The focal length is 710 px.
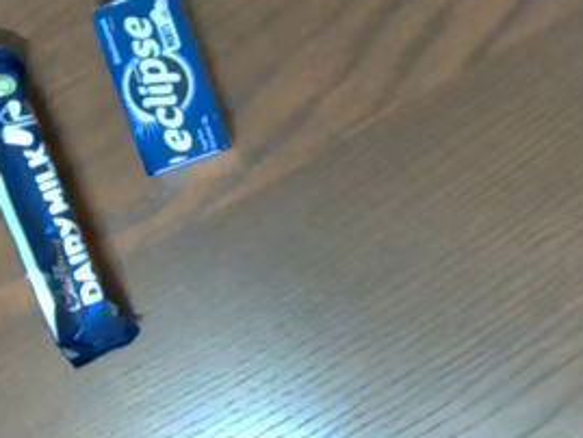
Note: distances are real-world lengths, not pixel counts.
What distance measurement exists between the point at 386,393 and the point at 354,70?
0.502 feet

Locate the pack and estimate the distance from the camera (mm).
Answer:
(159, 79), 302 mm

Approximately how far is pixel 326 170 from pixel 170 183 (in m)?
0.07

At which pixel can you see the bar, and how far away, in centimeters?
(42,209), 30.6 centimeters

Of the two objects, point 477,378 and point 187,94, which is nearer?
point 187,94

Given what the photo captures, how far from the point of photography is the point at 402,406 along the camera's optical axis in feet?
1.11

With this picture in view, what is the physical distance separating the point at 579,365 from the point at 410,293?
3.44 inches

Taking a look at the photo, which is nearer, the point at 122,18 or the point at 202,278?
the point at 122,18

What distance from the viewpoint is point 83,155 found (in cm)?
32.9

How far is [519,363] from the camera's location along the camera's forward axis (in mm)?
335

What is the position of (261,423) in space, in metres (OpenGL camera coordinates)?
(-0.014, -0.097, -0.340)

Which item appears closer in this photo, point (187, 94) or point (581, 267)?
point (187, 94)

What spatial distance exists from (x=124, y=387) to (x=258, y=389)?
64 millimetres

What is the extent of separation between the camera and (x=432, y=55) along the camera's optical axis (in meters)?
0.32

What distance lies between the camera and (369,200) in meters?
0.33

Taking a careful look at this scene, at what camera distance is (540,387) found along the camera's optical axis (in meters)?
0.34

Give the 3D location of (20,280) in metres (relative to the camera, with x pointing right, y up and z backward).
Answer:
(-0.128, -0.029, -0.335)

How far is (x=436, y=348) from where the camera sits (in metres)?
0.34

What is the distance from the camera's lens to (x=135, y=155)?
329mm
